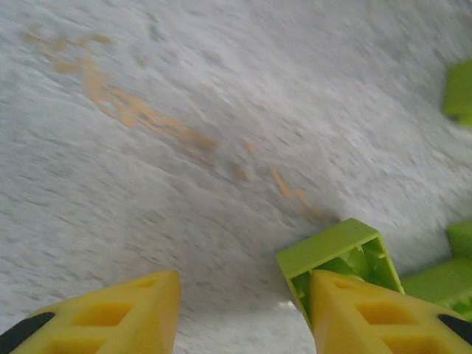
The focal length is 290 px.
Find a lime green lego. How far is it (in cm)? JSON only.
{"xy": [458, 95], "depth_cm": 10.5}
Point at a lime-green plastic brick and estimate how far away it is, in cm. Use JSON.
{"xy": [332, 250], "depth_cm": 9.1}
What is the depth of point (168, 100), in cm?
10.0
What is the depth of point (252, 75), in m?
0.102
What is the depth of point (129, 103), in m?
0.098
